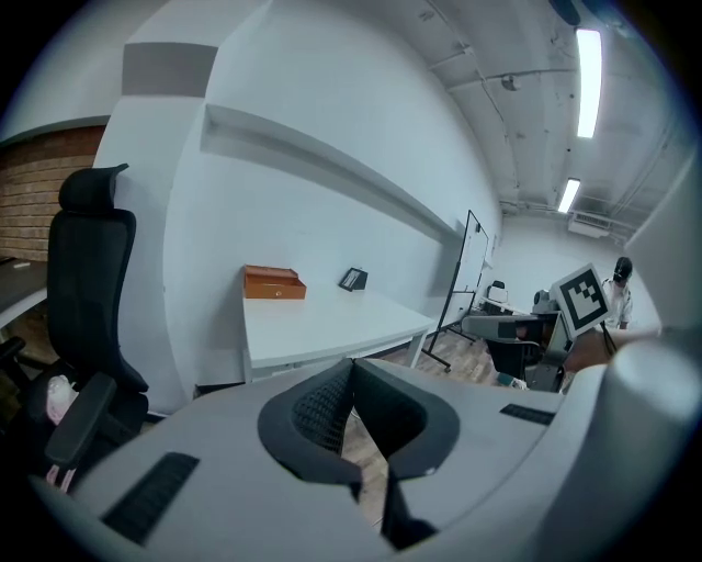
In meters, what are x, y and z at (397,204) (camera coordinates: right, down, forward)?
(0.402, -0.670, 1.360)

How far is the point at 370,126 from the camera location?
81.8 cm

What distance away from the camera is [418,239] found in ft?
5.48

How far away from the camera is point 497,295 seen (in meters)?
3.05

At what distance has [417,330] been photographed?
0.73 metres

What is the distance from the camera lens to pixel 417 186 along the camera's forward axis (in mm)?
1216

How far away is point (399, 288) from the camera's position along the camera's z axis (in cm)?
168.4

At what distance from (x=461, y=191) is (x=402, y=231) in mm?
1206

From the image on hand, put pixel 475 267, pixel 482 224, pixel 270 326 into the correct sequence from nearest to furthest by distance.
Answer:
1. pixel 270 326
2. pixel 475 267
3. pixel 482 224

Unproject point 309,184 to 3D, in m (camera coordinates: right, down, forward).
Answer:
(-0.251, -0.570, 0.891)

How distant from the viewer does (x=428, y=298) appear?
2.16 m

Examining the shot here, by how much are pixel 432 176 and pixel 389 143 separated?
0.63m

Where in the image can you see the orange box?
[274,284]

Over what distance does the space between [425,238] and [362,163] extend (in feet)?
3.89

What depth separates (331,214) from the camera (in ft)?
3.38

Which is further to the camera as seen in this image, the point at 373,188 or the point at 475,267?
the point at 475,267

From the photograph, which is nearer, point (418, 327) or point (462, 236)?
point (418, 327)

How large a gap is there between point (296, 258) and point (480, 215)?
10.726ft
